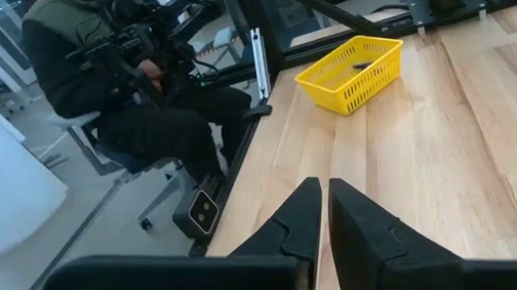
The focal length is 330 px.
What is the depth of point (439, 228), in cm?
31.4
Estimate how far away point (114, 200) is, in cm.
220.8
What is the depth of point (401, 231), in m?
0.069
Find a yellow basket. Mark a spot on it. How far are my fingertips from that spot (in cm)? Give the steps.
Where the fingertips would meet: pixel (328, 189), depth: about 10.9 cm
Yellow basket: pixel (342, 89), depth: about 47.6 cm
Forward = object depth - fingertip depth = 47.6 - 10.9 = 36.7 cm
Right of the fingertips: about 5.5 cm
Down from the fingertips: about -8.1 cm
Total distance = sqrt(forward^2 + right^2 + down^2) = sqrt(36.7^2 + 5.5^2 + (-8.1)^2) = 38.0 cm
